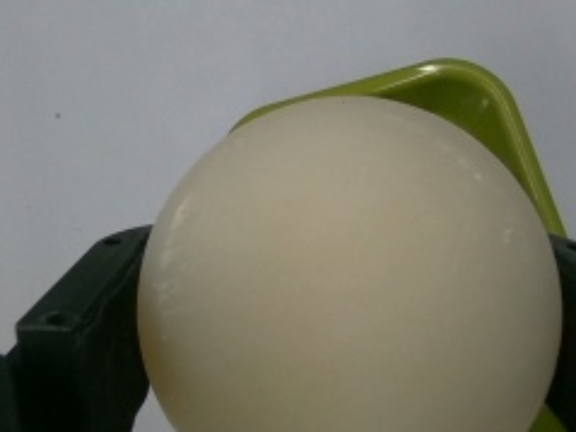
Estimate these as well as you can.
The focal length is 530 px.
1. Which lies at the greater depth: the point at <483, 100> or the cream-white ball at <353, 302>?
the point at <483, 100>
2. In terms of depth, which comes first from the camera: the spot at pixel <169, 244> or the spot at pixel <504, 158>?
the spot at pixel <169, 244>
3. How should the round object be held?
Grip it evenly from opposite sides with gentle, steady pressure, as its smooth surface could slip.
4. Please determine whether the spot at pixel <418, 401> is closer to the camera than the spot at pixel <37, 51>.
yes
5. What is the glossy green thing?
Probably a tray or dish
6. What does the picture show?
A smooth, round, cream-white object is held between dark gripper jaws, with a glossy green dish-like item behind it on a pale surface.
